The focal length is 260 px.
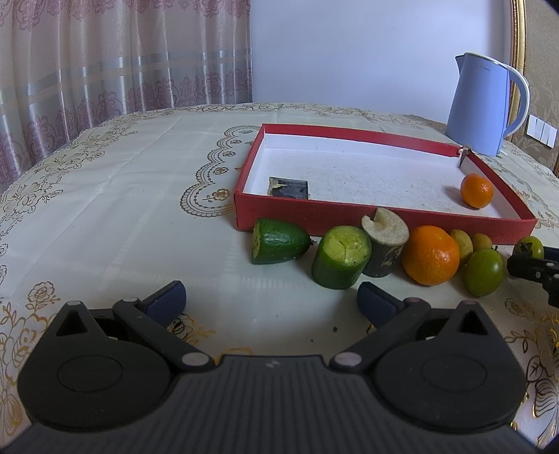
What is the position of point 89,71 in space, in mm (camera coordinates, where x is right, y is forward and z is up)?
(-574, 561, 473)

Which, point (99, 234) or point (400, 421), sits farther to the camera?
point (99, 234)

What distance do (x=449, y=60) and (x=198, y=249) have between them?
1.211 metres

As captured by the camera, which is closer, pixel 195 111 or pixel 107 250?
pixel 107 250

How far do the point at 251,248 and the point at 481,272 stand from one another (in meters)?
0.167

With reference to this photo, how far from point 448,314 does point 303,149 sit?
287 mm

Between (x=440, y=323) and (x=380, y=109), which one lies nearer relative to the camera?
(x=440, y=323)

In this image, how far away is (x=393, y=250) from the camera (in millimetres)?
148

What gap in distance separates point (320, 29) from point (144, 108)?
82.7 cm

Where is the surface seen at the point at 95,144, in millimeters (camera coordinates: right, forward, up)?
(-336, 396, 146)

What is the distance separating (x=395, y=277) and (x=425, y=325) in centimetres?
8.5

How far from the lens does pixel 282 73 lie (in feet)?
3.674

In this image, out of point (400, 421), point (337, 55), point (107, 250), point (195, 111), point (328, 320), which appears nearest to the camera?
point (400, 421)

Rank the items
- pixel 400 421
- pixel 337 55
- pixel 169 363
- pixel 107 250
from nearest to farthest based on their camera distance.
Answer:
1. pixel 400 421
2. pixel 169 363
3. pixel 107 250
4. pixel 337 55

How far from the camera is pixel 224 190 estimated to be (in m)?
0.254

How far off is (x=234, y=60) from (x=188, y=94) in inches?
15.94

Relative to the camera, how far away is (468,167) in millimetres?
300

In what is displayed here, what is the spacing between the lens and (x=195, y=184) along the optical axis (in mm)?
261

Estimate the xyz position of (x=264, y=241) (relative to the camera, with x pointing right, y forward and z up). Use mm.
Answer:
(-5, 159, -12)

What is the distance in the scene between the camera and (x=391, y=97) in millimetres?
979

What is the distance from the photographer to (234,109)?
551mm

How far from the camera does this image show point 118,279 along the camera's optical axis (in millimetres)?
154

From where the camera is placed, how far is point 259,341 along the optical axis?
0.126 m
